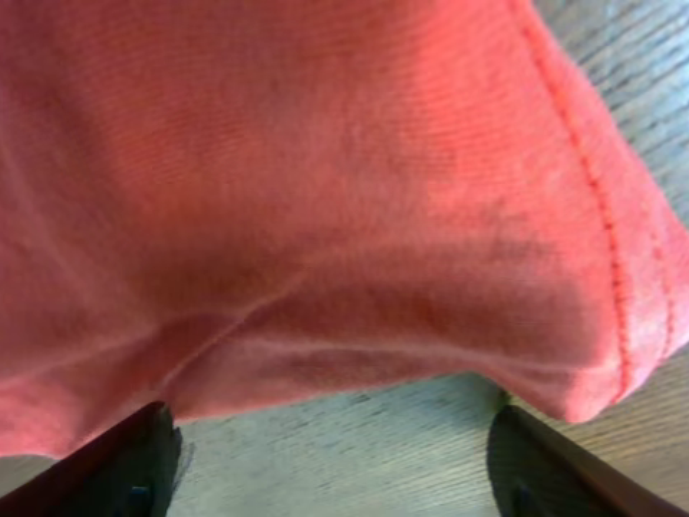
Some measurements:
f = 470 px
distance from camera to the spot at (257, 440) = 116 mm
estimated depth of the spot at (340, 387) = 90 mm
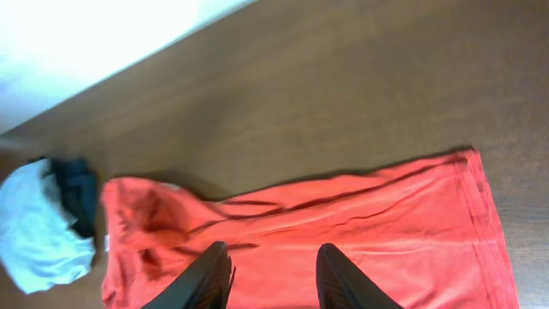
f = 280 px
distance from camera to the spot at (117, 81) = 634 mm
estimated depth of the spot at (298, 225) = 389 mm
